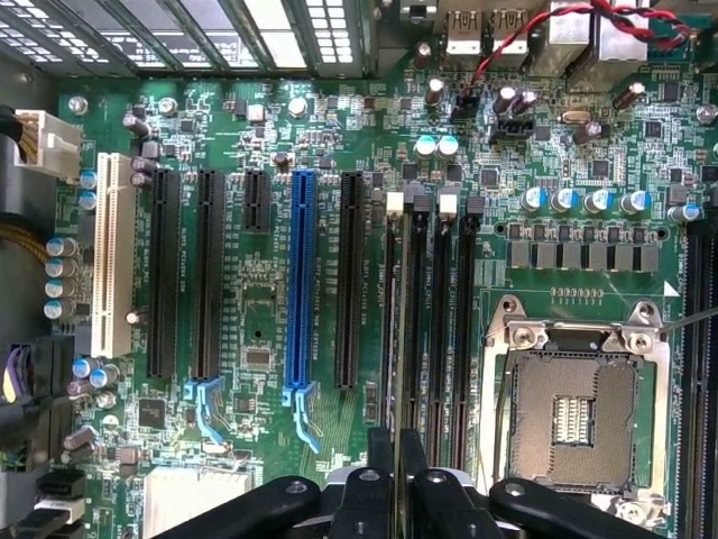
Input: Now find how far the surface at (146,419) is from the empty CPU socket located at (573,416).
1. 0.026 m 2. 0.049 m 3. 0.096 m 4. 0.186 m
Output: 4
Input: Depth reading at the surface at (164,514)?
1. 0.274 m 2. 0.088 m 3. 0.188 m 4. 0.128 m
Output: 3
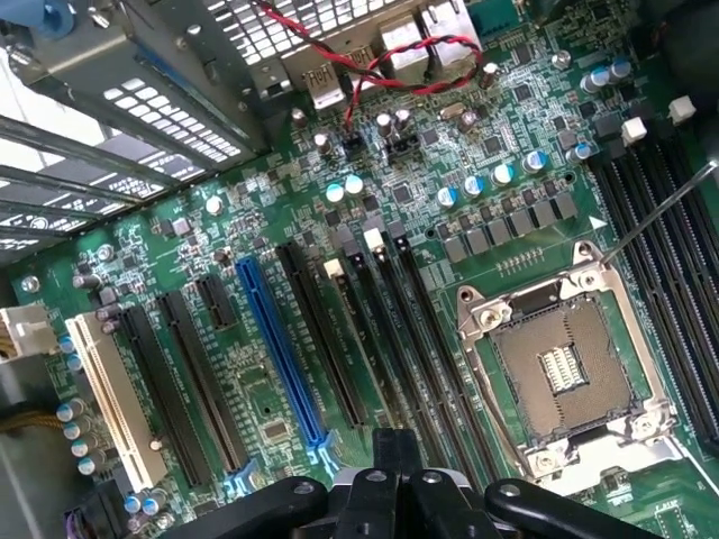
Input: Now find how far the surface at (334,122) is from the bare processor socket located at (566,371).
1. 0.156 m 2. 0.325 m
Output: 1
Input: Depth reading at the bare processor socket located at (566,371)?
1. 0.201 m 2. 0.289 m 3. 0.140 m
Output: 1
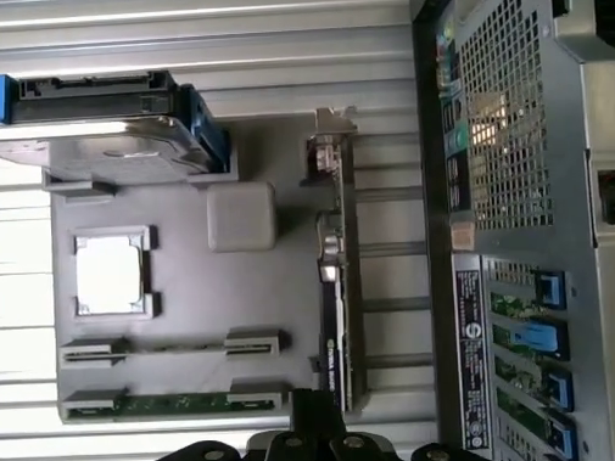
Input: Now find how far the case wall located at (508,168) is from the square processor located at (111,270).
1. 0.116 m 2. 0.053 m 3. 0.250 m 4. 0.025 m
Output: 3
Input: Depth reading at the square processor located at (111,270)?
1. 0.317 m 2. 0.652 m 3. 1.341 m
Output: 1
